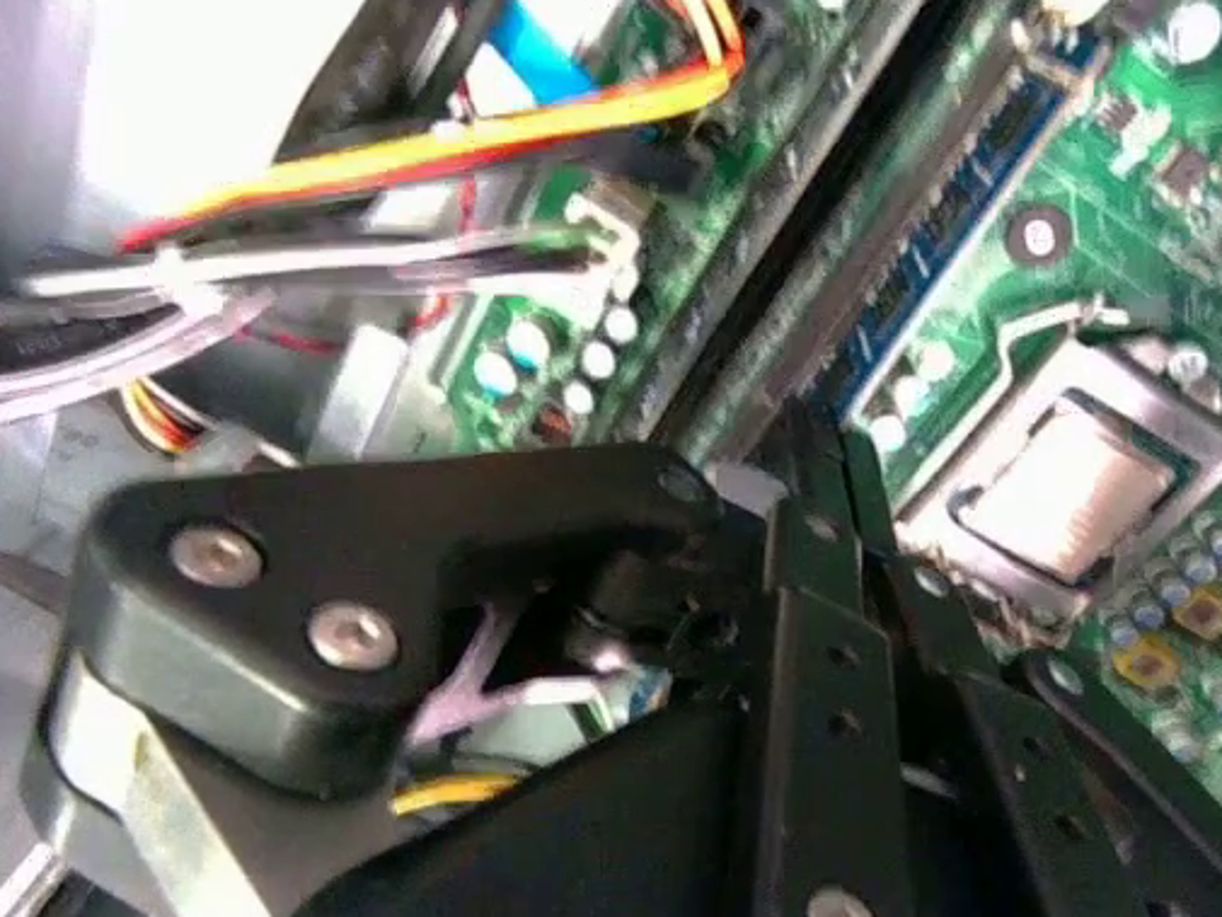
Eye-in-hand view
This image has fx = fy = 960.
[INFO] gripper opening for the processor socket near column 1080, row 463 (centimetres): 5.5
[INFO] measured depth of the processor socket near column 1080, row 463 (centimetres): 19.0
